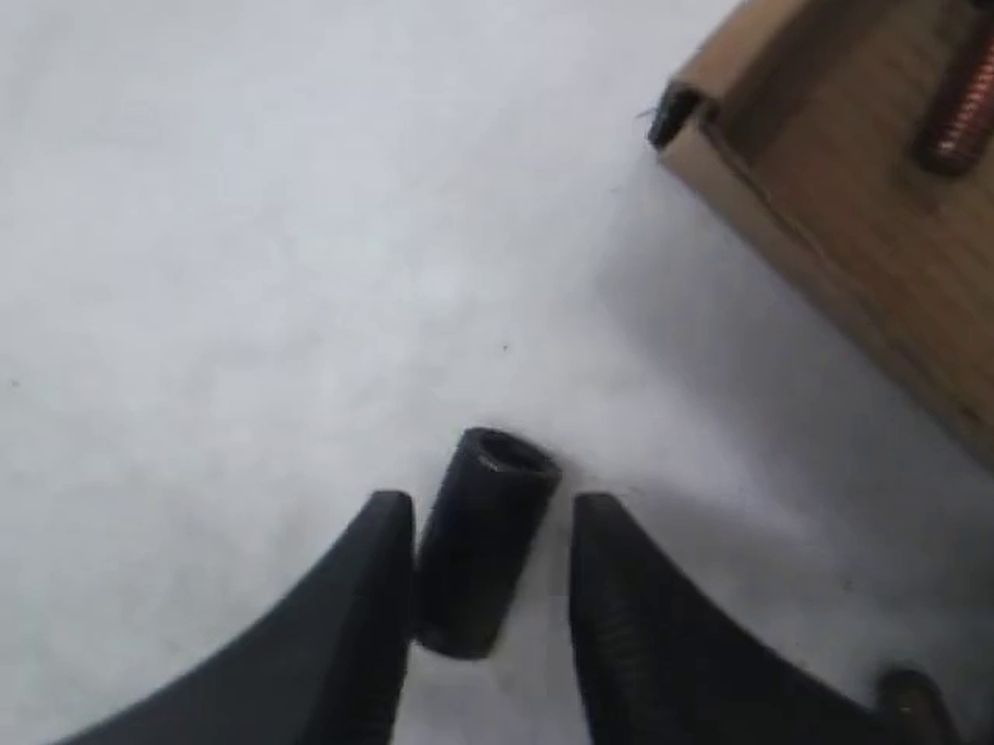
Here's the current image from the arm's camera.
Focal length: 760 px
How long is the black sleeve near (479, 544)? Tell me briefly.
Roughly 1.4 inches at its longest.
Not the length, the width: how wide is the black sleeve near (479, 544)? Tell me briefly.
0.7 inches or so.
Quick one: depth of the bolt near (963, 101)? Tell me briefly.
4.5 inches or so.
